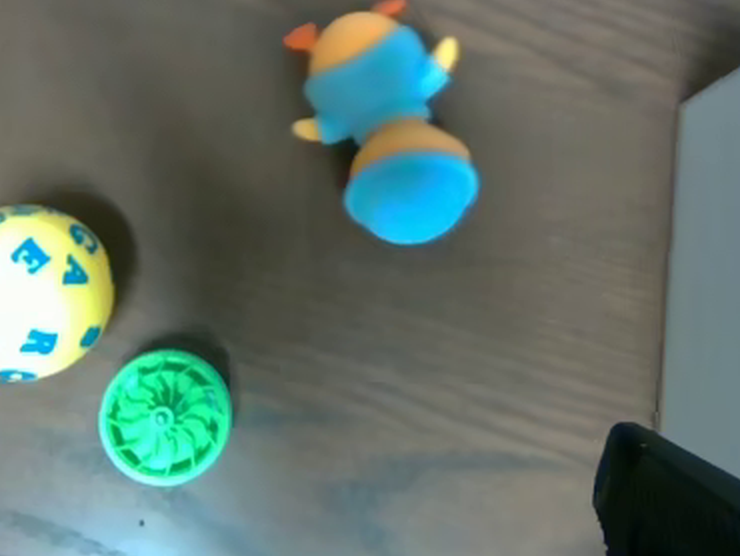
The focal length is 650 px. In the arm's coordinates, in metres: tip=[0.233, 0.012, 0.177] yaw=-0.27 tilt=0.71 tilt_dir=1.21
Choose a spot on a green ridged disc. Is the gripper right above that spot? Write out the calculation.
Green ridged disc: pixel (167, 413)
Spot straight below the gripper: (240, 416)
Offset right in the picture ≈ -0.029 m
Offset up in the picture ≈ 0.001 m
Picture right, in the arm's axes = (cos(yaw), sin(yaw)) = (cos(-0.27), sin(-0.27)) = (0.964, -0.267)
Picture up, in the arm's axes = (-sin(yaw), cos(yaw)) = (0.267, 0.964)
Move = offset right × picture right + offset up × picture up = -0.029 × (0.964, -0.267) + 0.001 × (0.267, 0.964) = (-0.028, 0.009) m
Target = tip + move = (0.233, 0.012) + (-0.028, 0.009) = (0.205, 0.021) m
Distance to move = √((-0.028)² + 0.009²) = 0.029 m
Lined up (within 0.02 m)? 0.029 ≥ 0.02, so no
